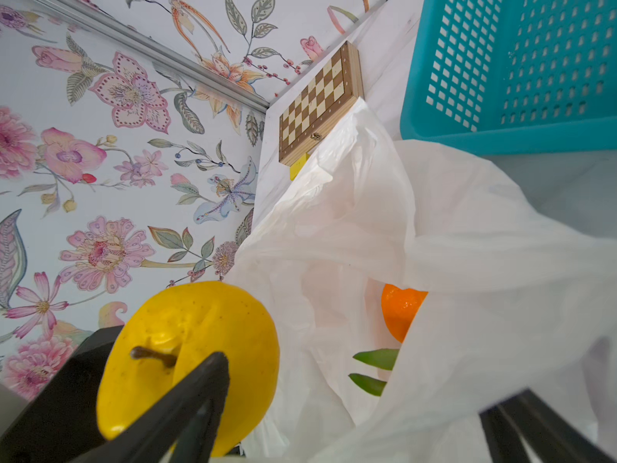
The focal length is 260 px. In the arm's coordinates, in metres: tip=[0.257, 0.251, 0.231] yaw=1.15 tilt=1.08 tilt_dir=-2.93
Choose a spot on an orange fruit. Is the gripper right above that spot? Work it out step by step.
Orange fruit: pixel (400, 303)
Spot straight below the gripper: (521, 333)
Error right in the picture ≈ -0.090 m
Error up in the picture ≈ 0.027 m
Picture right, in the arm's axes = (cos(yaw), sin(yaw)) = (cos(1.15), sin(1.15)) = (0.408, 0.913)
Picture up, in the arm's axes = (-sin(yaw), cos(yaw)) = (-0.913, 0.408)
Move = error right · picture right + error up · picture up = -0.090 · (0.408, 0.913) + 0.027 · (-0.913, 0.408) = (-0.061, -0.071) m
Target = tip + move = (0.257, 0.251) + (-0.061, -0.071) = (0.196, 0.180) m
Distance to move = √((-0.061)² + (-0.071)²) = 0.094 m
Lined up (within 0.02 m)? 0.094 ≥ 0.02, so no
